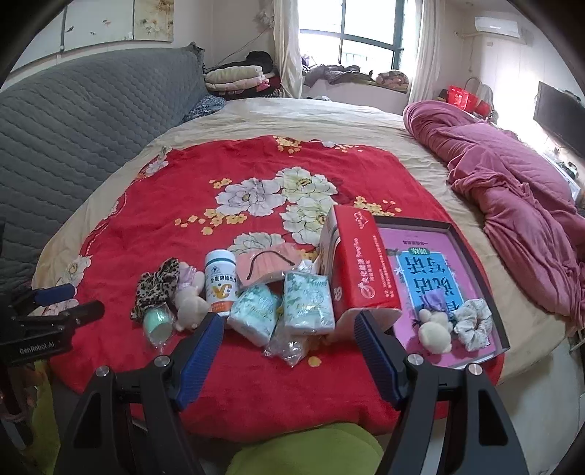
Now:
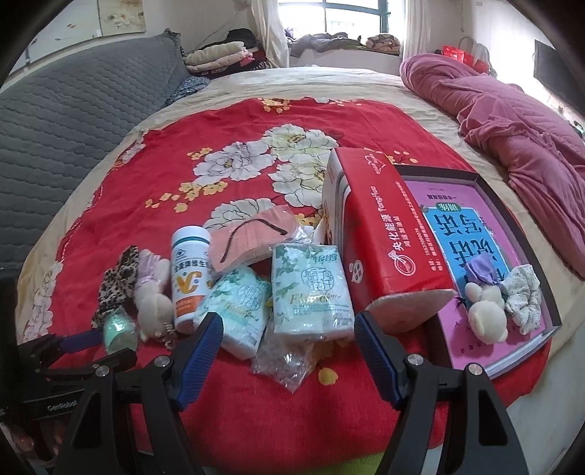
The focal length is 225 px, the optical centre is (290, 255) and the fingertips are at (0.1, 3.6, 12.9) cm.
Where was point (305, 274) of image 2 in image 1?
[306, 292]
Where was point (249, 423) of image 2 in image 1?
[259, 391]
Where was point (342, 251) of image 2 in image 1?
[330, 280]
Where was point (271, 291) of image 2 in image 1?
[281, 302]
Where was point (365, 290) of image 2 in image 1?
[341, 305]
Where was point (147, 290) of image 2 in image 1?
[188, 293]
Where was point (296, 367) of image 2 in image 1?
[296, 350]
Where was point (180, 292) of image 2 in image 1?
[215, 297]
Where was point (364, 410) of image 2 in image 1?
[337, 387]
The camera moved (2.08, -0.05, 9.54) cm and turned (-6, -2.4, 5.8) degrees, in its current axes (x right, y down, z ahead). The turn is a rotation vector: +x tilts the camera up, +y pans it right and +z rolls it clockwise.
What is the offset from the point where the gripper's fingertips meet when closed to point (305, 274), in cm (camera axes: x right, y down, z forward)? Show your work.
Match in image 1: (306, 292)
Lens distortion: small
Without the rotation = (306, 292) rotated by (6, 2.4, -5.8) degrees = (318, 266)
Parallax in x = 318 - 305 = 13 px
Pixels from centre = 318 - 290 = 28 px
Depth = (focal length · move right - pixels from centre · move ahead) / parallax = (225 · 2.08 - 28 · 9.54) / 13 = (468 - 267.12) / 13 = 200.88 / 13 = 15.5 cm
Right of the camera = (x - centre x) · depth / focal length = (305 - 290) · 15.5 / 225 = 1.0 cm
Down from the camera = (y - centre y) · depth / focal length = (274 - 255) · 15.5 / 225 = 1.3 cm
From the fingertips = (right, down, depth) - fingertips = (1.0, 1.3, 15.5) - (0.1, 3.6, 12.9) = (0.9, -2.3, 2.6) cm
Would the fingertips close on that exact spot? no
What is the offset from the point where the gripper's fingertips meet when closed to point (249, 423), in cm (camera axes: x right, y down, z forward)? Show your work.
Match in image 1: (259, 391)
Lens distortion: too large to triangulate
Depth ≈ 13.8 cm
Right of the camera ≈ -3.1 cm
Down from the camera ≈ 13.1 cm
From the fingertips = (right, down, depth) - fingertips = (-3.1, 13.1, 13.8) - (0.1, 3.6, 12.9) = (-3.2, 9.5, 0.9) cm
Would the fingertips close on that exact spot? no
